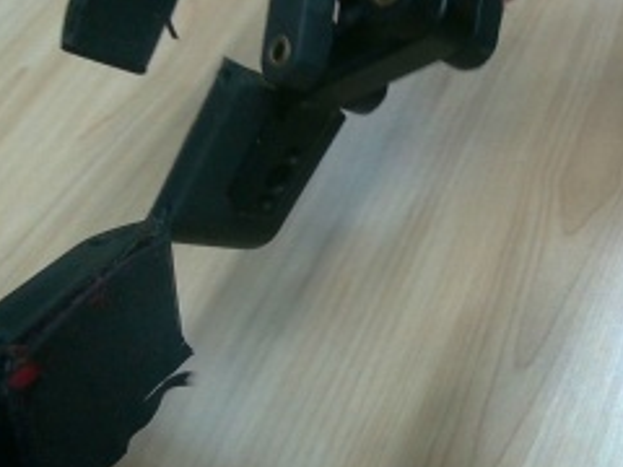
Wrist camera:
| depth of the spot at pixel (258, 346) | 9 in |
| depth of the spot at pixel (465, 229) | 9 in |
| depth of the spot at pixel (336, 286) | 9 in |
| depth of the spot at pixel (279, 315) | 9 in |
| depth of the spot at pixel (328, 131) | 4 in |
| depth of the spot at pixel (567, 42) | 10 in |
